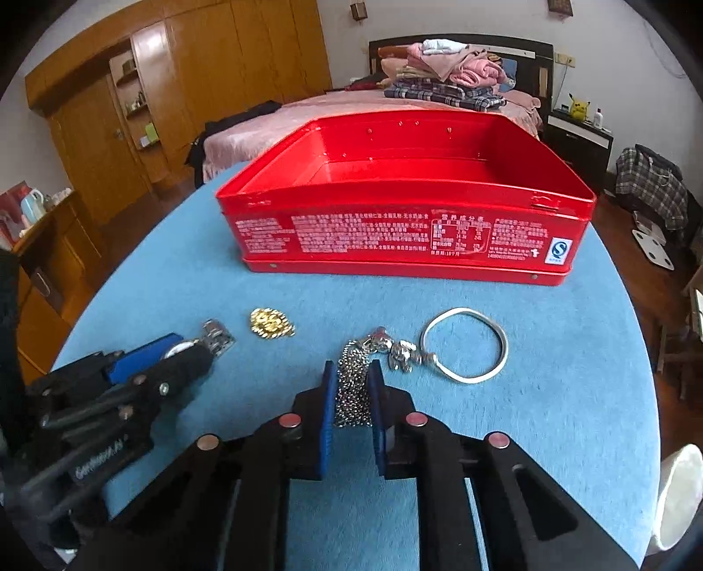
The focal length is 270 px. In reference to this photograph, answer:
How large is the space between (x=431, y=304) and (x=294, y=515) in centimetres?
13.5

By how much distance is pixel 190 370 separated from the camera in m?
0.126

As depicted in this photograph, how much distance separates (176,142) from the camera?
211.0 cm

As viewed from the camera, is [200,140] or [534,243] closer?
[534,243]

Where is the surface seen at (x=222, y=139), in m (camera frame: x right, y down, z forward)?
(-0.640, -0.797, 1.060)

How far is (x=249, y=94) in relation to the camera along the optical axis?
90.83 inches

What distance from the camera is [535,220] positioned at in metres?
0.119

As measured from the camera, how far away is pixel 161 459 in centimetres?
10.7

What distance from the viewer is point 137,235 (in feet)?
5.607

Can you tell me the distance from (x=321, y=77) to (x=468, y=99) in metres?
2.870

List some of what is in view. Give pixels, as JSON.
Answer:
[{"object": "silver ball chain", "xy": [352, 391]}, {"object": "white bangle", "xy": [466, 345]}]

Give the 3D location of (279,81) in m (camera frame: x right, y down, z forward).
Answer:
(-0.879, -2.663, 2.416)

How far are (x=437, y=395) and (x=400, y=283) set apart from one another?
7.8 centimetres

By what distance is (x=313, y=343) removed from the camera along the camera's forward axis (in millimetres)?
150

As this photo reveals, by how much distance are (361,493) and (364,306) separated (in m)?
0.105

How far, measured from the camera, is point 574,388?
10.2cm

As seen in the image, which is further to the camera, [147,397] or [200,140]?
[200,140]
